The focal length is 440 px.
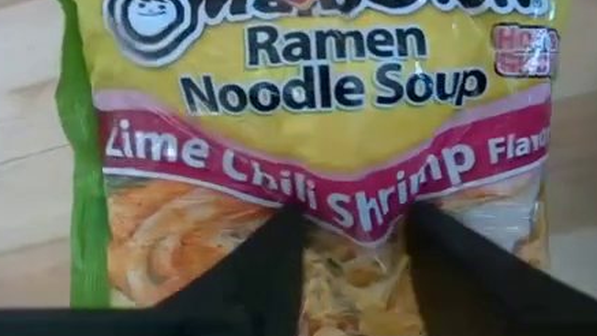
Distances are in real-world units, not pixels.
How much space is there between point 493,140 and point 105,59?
0.088m

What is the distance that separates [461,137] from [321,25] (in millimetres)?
39

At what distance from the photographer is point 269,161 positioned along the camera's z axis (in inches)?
3.89

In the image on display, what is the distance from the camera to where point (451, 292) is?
7.7 centimetres

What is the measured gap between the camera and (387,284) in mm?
106

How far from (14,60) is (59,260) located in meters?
0.066

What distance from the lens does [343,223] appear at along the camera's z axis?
0.101 metres

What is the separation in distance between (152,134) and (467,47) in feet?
0.236

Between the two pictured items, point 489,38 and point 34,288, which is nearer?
point 489,38

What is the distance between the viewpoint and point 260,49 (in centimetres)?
9.4

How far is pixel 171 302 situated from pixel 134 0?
0.067m

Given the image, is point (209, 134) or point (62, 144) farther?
point (62, 144)

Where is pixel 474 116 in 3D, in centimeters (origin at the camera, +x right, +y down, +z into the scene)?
(3.9, -1.1, 9.5)

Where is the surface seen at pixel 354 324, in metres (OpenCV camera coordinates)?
(0.014, 0.037, 0.108)

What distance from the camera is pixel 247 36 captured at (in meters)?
0.095

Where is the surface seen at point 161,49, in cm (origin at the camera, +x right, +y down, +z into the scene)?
(-3.0, -2.6, 9.6)

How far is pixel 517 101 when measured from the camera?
94mm

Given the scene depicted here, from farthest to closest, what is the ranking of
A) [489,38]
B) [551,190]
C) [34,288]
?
[34,288]
[551,190]
[489,38]

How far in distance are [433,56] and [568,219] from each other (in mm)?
82

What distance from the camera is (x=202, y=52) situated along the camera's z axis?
9.6 centimetres

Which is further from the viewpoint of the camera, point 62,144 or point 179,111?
point 62,144

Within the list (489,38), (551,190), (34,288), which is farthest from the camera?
(34,288)

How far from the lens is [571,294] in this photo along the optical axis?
6.2 centimetres
